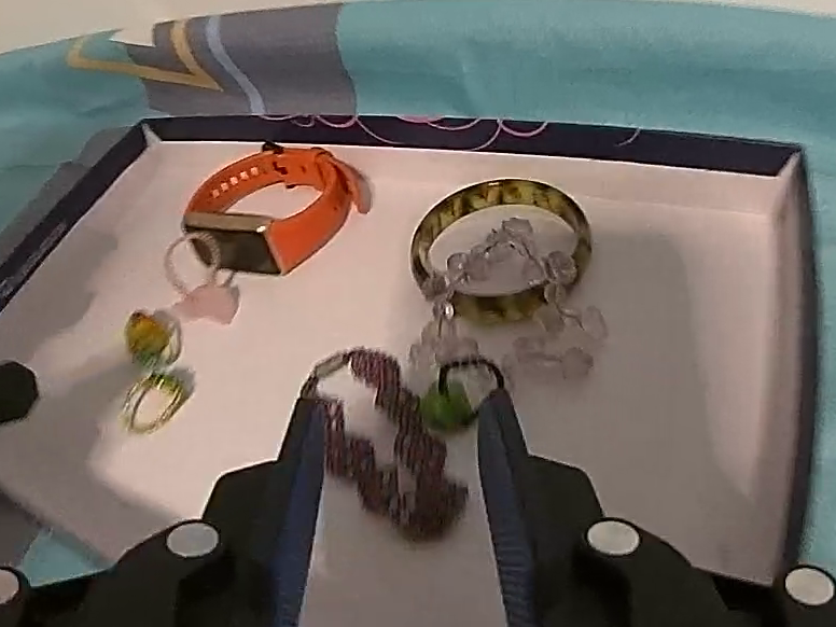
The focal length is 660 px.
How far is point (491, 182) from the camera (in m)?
0.238
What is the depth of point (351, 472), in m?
0.179
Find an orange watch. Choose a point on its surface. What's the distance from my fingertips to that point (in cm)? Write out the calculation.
Where the fingertips would meet: pixel (403, 436), depth ≈ 12.9 cm
Orange watch: pixel (252, 240), depth ≈ 23.5 cm
Ahead = object depth - fingertip depth = 23.5 - 12.9 = 10.6 cm
Right of the fingertips ≈ -5.4 cm
Down from the fingertips ≈ -4.1 cm
Straight-line distance = √(ahead² + right² + down²) = √(10.6² + (-5.4)² + (-4.1)²) = 12.6 cm
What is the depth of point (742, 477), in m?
0.148
